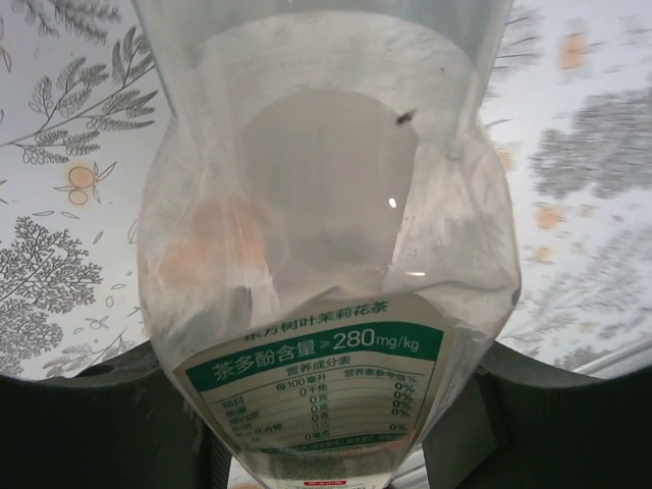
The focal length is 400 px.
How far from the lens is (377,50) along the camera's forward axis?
189 millimetres

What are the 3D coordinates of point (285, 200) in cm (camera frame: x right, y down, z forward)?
(-2.0, -2.4, 21.6)

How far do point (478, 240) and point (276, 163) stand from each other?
139 millimetres

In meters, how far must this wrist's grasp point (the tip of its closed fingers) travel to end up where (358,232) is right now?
0.090

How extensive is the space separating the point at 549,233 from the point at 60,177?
285mm

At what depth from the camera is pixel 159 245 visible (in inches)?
8.39

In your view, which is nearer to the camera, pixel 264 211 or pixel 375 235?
pixel 264 211

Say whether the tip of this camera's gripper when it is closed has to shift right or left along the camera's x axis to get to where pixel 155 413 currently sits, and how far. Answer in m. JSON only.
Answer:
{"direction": "left", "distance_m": 0.030}

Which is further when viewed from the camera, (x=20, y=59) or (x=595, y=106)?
(x=595, y=106)

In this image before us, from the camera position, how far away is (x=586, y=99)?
217 mm

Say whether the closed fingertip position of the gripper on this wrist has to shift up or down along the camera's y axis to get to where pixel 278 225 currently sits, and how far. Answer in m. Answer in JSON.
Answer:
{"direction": "up", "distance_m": 0.030}

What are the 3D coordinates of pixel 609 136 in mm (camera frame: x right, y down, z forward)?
(168, -64, 231)

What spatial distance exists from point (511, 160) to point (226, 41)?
0.166 metres

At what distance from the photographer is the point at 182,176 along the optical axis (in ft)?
0.668

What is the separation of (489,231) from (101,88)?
0.742 ft

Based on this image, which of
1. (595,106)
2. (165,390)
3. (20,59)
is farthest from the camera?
(595,106)

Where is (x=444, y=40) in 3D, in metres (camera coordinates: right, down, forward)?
(0.059, -0.098, 0.189)

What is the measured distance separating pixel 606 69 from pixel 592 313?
184mm

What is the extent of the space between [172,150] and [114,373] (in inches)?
5.79

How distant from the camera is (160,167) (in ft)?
0.651

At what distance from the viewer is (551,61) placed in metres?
0.203

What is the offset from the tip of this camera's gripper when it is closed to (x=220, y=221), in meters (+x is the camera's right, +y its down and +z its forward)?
(-0.056, -0.032, 0.065)

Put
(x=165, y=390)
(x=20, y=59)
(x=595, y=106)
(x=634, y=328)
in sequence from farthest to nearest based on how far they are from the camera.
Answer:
(x=634, y=328), (x=595, y=106), (x=20, y=59), (x=165, y=390)

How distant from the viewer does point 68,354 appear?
244mm

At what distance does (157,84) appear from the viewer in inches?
7.02

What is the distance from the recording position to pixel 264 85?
0.189 metres

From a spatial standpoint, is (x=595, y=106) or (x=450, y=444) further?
(x=595, y=106)
